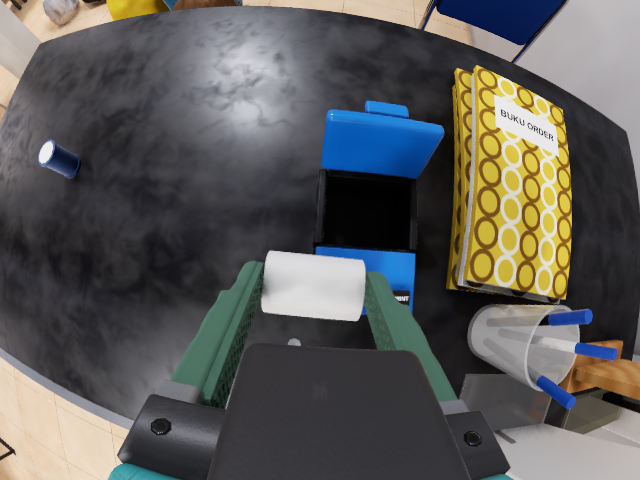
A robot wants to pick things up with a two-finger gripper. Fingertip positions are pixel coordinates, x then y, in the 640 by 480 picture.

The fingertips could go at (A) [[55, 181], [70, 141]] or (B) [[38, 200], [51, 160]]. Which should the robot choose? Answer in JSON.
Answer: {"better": "A", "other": "finger_hits_object"}

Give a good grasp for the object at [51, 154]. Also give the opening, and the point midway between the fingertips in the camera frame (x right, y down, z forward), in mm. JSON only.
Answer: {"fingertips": [[53, 180], [71, 141]], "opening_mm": 52, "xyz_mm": [-307, -94, 246]}

